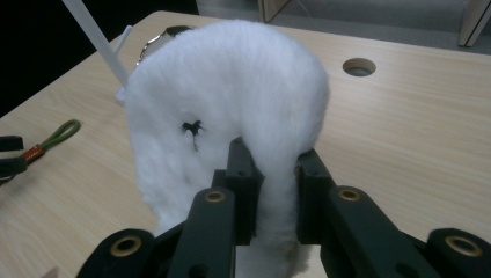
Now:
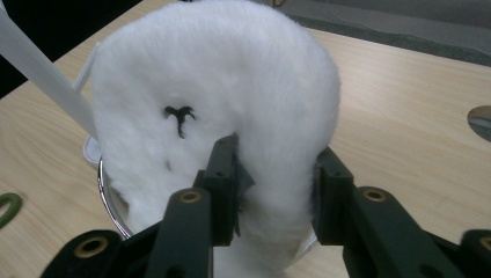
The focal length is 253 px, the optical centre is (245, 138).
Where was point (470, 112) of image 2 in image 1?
[346, 62]
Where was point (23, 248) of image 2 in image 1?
[84, 143]
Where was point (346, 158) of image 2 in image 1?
hidden
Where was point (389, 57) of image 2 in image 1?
[306, 36]
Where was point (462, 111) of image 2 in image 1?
[341, 61]
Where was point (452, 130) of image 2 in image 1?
[332, 70]
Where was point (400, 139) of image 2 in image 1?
hidden
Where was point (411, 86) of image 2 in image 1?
[315, 50]
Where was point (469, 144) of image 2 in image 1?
[339, 76]
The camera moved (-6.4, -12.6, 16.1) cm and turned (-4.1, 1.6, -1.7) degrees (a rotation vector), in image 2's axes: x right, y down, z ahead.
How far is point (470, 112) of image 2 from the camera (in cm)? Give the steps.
Same point in image 1: (346, 62)
Lens distortion: small
Corrected for the turn = (346, 62) rotated by (4.1, -1.6, 1.7) degrees = (343, 46)
Parallax in x = 343 - 470 = -127 px
Pixels from centre = 343 - 245 = 98 px
Depth = (focal length × move right - pixels from centre × move ahead) / parallax = (253 × (-6.4) - 98 × 16.1) / (-127) = (-1619.2 - 1577.8) / (-127) = -3197 / (-127) = 25.2 cm
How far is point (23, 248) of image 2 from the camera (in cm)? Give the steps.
Same point in image 1: (84, 143)
Lens distortion: small
Corrected for the turn = (84, 143) rotated by (4.1, -1.6, 1.7) degrees = (74, 120)
Parallax in y = 120 - 248 = -128 px
Pixels from centre = 120 - 138 = -18 px
Depth = (focal length × move down - pixels from centre × move ahead) / parallax = (253 × (-12.6) - (-18) × 16.1) / (-128) = (-3187.8 - (-289.8)) / (-128) = -2898 / (-128) = 22.6 cm
